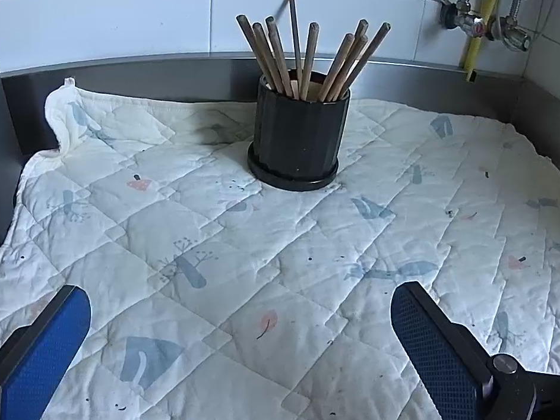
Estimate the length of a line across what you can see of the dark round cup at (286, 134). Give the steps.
Physical size ≈ 9.9 cm
Edges: (254, 130), (340, 143)
Apparent size = √((340 - 254)² + (143 - 130)²) = 87 px
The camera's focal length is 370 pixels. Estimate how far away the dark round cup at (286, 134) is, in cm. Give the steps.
Depth = focal length · physical size / apparent size = 370 · 9.9 / 87 = 42.1 cm
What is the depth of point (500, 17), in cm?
48.1
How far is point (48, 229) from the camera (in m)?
0.339
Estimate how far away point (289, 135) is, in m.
0.389
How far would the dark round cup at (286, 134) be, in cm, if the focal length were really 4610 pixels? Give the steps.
Depth = focal length · physical size / apparent size = 4610 · 9.9 / 87 = 524.6 cm
